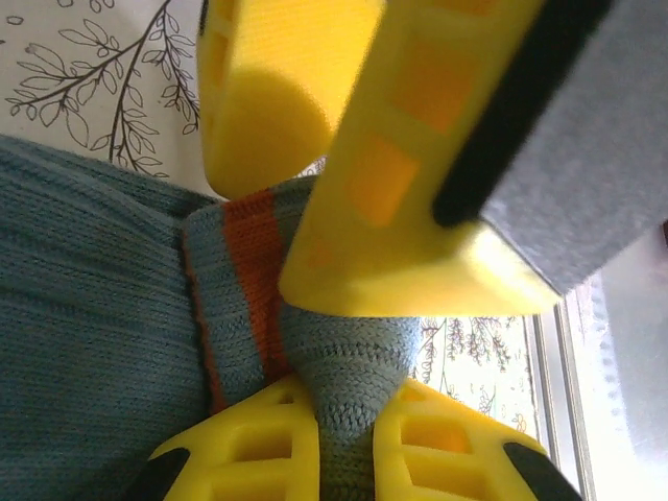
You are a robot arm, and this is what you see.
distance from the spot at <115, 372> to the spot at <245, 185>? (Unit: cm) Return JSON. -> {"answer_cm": 4.9}
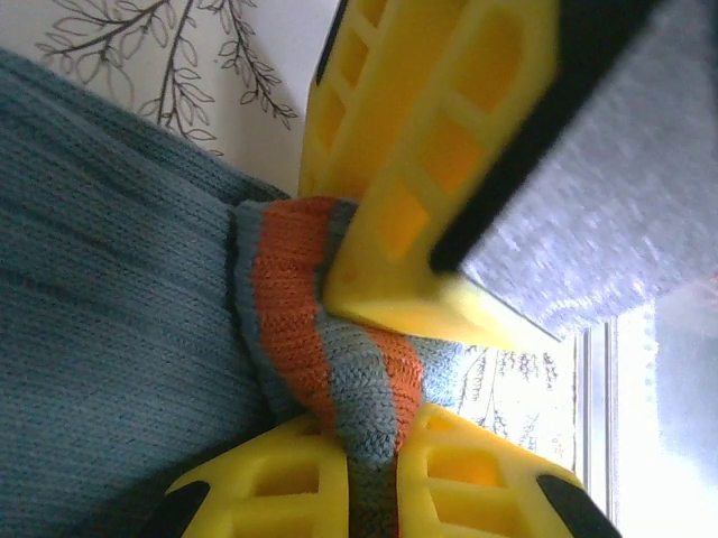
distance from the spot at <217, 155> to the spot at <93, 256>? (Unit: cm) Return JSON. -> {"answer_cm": 3.6}
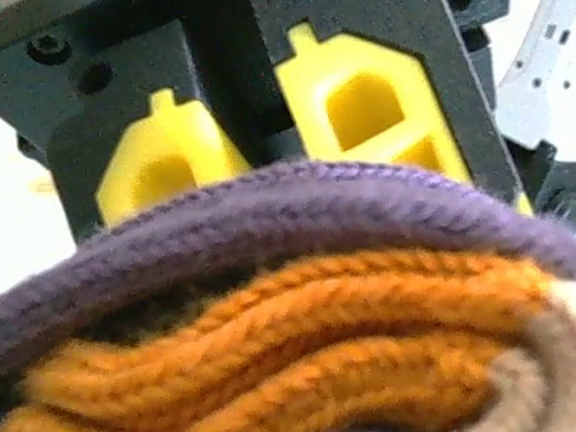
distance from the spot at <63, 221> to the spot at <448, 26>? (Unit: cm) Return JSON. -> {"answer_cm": 46.2}
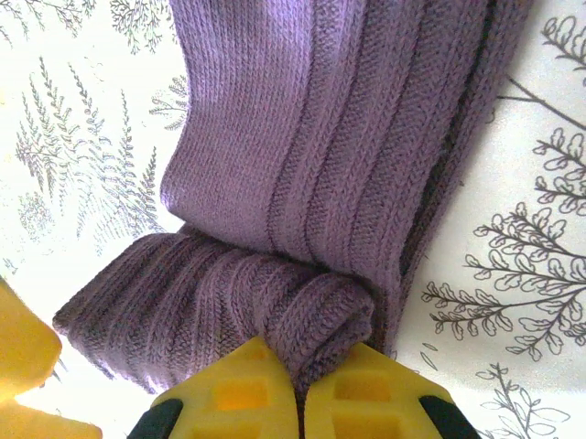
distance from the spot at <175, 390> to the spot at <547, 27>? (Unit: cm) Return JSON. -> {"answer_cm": 9.4}
